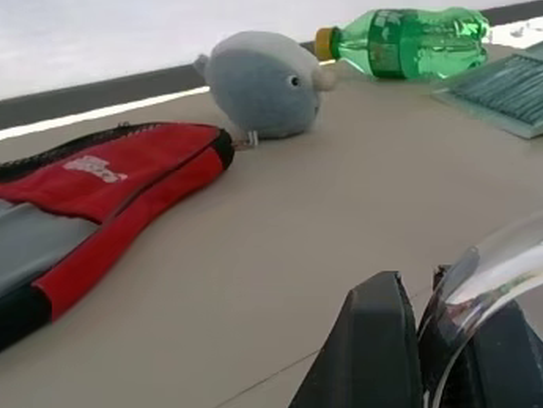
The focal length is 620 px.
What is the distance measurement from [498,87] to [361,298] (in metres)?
0.421

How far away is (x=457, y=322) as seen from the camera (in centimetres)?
7.3

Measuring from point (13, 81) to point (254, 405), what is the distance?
55.4 cm

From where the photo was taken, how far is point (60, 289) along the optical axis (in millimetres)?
246

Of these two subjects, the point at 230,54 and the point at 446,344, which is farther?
the point at 230,54

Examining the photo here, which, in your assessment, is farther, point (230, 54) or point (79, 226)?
point (230, 54)

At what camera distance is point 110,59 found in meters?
0.699

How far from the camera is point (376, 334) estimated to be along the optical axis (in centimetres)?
7.2

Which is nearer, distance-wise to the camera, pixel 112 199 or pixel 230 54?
pixel 112 199

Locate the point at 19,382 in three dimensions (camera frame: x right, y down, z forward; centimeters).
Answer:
(-8.3, 6.0, 21.5)

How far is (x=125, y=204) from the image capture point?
309 mm

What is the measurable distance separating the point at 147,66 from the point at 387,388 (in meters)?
0.695

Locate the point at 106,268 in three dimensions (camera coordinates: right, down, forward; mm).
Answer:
(-69, 28, 274)

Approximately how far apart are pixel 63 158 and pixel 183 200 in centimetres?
7.4

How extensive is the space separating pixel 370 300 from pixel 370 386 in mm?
16

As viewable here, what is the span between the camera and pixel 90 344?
230 mm

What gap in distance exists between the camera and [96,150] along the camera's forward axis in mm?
362

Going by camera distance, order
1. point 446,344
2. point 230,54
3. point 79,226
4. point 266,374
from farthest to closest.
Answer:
point 230,54 → point 79,226 → point 266,374 → point 446,344

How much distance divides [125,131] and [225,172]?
0.071m

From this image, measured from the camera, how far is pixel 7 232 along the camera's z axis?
288 millimetres

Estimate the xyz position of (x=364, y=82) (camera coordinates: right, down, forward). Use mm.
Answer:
(84, -108, 559)

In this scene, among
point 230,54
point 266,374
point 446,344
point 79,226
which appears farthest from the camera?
point 230,54

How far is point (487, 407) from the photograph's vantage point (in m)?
0.061
